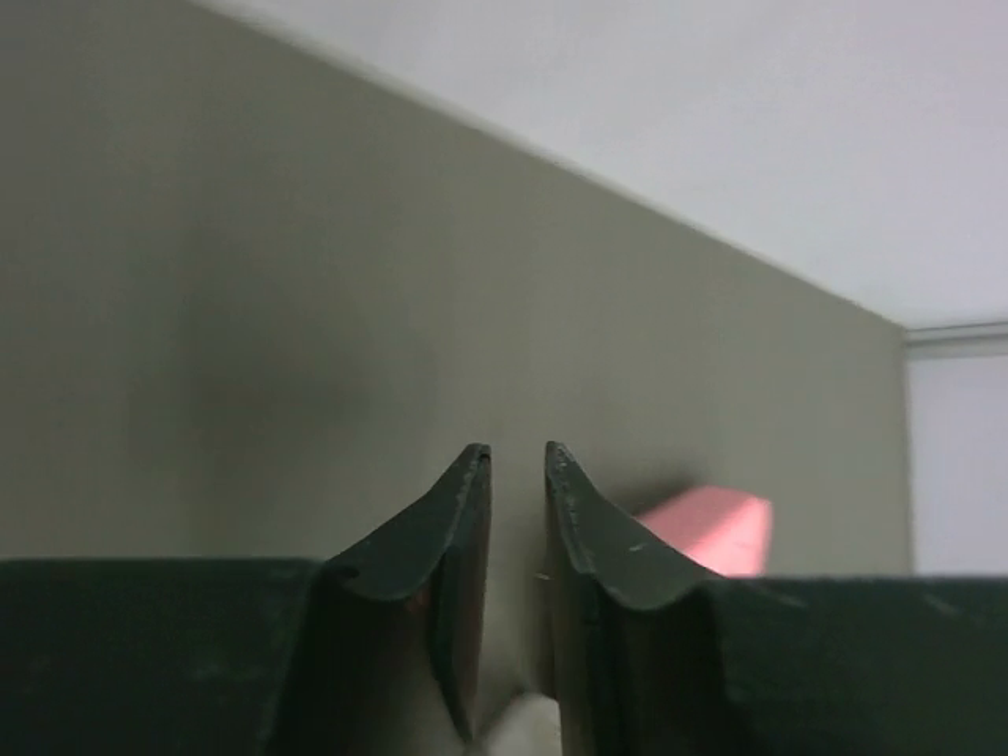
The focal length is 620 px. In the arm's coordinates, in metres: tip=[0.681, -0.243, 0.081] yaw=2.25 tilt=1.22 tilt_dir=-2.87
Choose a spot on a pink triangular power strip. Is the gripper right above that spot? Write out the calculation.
Pink triangular power strip: at (718, 526)
Going straight down, the gripper lands at: (424, 461)
Offset right in the image ≈ 0.117 m
Offset up in the image ≈ -0.022 m
Image right, in the arm's axes = (cos(yaw), sin(yaw)) = (cos(2.25), sin(2.25)) = (-0.628, 0.778)
Image up, in the arm's axes = (-sin(yaw), cos(yaw)) = (-0.778, -0.628)
Move = offset right · image right + offset up · image up = 0.117 · (-0.628, 0.778) + (-0.022) · (-0.778, -0.628) = (-0.056, 0.105) m
Goal = tip + move = (0.681, -0.243) + (-0.056, 0.105) = (0.625, -0.138) m
Distance to move = √((-0.056)² + 0.105²) = 0.119 m
Lined up (within 0.02 m)? 0.119 ≥ 0.02, so no
